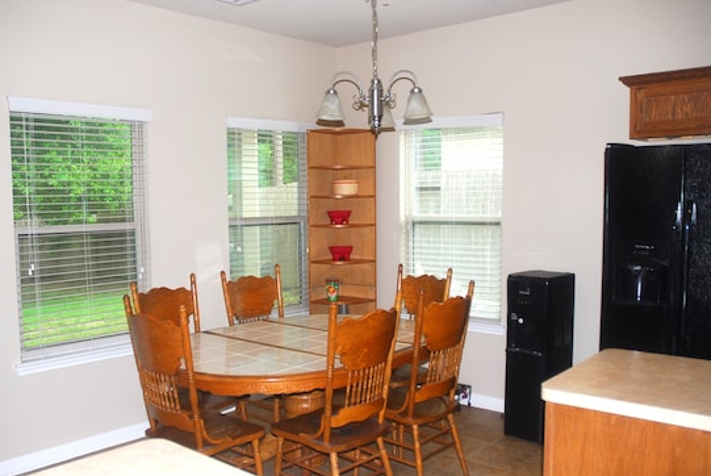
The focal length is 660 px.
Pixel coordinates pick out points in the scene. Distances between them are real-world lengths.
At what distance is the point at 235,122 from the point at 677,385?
352cm

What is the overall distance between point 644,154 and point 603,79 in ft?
2.67

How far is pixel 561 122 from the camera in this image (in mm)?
4312

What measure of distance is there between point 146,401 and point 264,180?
91.3 inches

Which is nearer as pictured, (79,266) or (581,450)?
(581,450)

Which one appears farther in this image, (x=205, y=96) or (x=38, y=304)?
(x=205, y=96)

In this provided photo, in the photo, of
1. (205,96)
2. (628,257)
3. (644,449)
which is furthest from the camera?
(205,96)

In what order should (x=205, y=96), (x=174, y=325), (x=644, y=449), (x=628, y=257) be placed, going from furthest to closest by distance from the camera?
(x=205, y=96)
(x=628, y=257)
(x=174, y=325)
(x=644, y=449)

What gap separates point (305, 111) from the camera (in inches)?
204

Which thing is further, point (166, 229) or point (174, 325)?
point (166, 229)

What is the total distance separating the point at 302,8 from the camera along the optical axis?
424cm

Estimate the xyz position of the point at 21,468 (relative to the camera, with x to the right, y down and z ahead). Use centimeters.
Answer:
(-184, 127, 356)

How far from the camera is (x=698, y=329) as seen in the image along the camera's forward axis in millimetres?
3378

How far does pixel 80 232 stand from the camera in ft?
12.7

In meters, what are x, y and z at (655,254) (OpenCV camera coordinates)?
(1.58, 0.09, 3.51)

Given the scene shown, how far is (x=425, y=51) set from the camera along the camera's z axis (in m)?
4.94

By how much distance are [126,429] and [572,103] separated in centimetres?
349

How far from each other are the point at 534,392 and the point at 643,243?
3.62 ft

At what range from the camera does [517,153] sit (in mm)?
4522

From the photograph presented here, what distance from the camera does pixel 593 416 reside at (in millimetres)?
1786

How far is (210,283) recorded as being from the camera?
14.8ft

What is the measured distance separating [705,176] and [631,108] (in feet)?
1.81

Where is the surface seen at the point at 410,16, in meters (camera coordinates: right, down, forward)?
(0.37, -1.49, 4.49)
